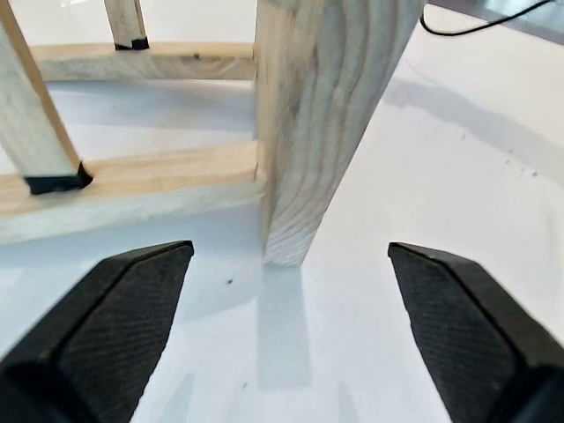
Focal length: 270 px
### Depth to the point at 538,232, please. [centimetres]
around 19.5 centimetres

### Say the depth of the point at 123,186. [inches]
around 4.6 inches

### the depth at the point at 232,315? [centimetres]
around 13.9 centimetres

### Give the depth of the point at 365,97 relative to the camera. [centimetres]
around 7.6 centimetres

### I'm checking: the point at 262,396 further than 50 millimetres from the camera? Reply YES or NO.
YES

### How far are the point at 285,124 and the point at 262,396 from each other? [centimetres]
around 11.3 centimetres

